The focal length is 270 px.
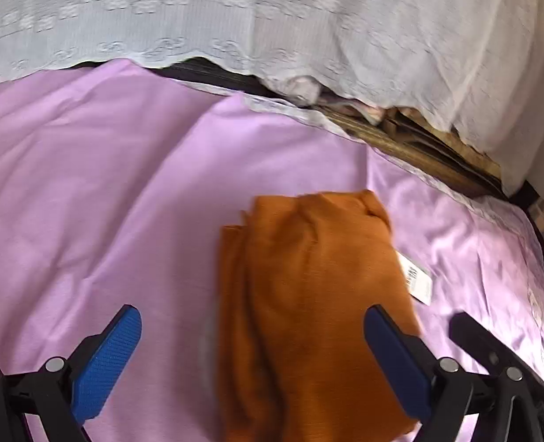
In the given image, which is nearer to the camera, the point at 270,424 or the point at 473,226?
the point at 270,424

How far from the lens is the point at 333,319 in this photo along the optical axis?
0.146 m

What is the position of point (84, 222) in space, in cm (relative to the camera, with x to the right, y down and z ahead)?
(-16.5, 0.0, 19.7)

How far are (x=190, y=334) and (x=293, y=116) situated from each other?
1.260 ft

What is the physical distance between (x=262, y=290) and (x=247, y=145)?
232 mm

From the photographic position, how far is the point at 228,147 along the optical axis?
0.334 metres

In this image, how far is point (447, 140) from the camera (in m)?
0.543

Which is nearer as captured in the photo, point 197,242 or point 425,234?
point 197,242

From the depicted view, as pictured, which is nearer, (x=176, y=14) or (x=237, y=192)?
(x=237, y=192)

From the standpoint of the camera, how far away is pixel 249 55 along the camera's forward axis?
463 millimetres

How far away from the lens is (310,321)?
14.8 cm

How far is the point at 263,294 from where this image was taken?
0.547 feet

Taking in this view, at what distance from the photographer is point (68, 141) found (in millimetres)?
248

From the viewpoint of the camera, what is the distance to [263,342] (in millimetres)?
155

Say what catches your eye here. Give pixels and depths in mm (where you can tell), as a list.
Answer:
- white lace cover [255, 18]
- pink sheet [56, 216]: 186 mm
- folded orange knit garment [312, 322]: 147 mm

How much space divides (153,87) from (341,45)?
1.146 ft

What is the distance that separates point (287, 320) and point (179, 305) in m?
0.083

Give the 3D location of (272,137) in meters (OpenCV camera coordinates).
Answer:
(0.002, -0.118, 0.374)
